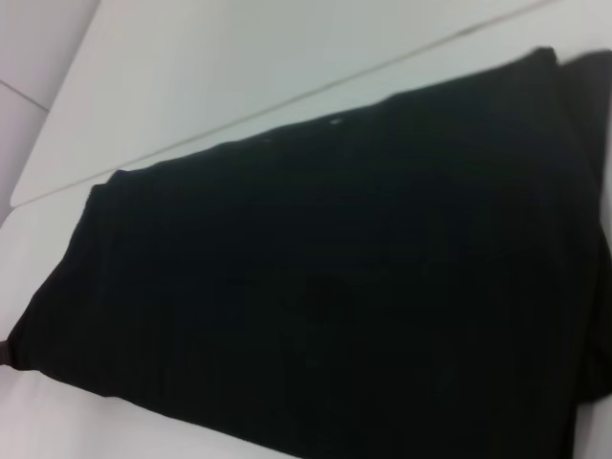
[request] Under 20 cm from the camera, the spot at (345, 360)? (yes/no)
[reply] no
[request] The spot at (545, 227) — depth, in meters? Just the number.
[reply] 0.270
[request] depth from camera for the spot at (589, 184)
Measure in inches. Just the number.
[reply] 10.5
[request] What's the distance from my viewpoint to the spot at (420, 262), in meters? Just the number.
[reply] 0.305
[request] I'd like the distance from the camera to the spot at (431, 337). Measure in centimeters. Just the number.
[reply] 28.2
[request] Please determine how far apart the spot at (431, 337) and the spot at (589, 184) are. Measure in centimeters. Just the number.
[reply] 10.1
